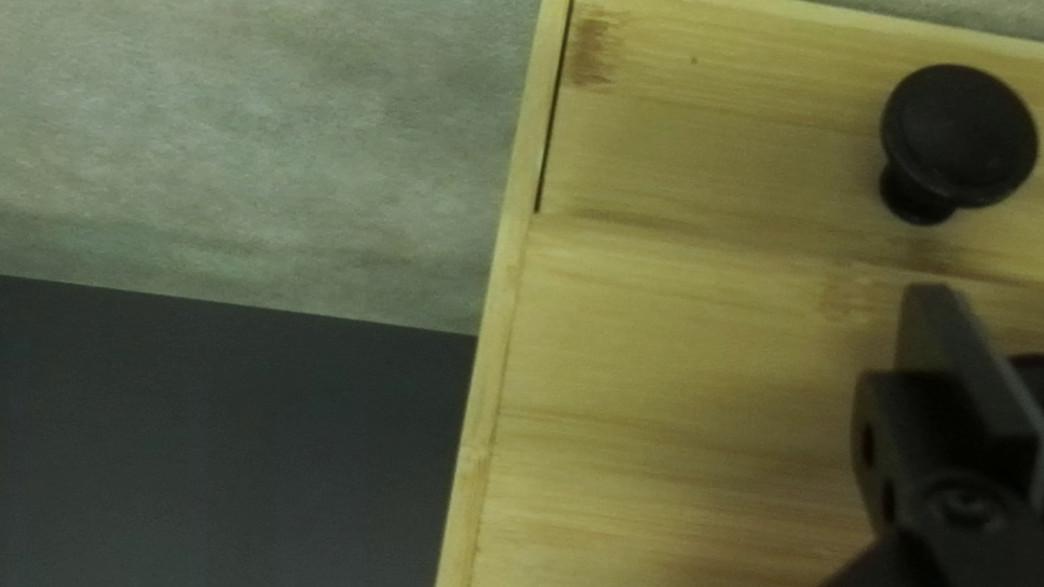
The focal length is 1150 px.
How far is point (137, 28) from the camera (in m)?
0.306
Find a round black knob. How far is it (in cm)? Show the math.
Position in the image: (958, 120)
Opposite edges: (883, 145), (1036, 145)
Size in pixels = 1036 − 883 = 153 px
Actual size ≈ 2.8 cm
Distance = focal length × actual size / size in pixels = 1150 × 2.8 / 153 = 21.0 cm
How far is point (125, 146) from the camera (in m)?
0.368
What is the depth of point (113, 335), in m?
0.499
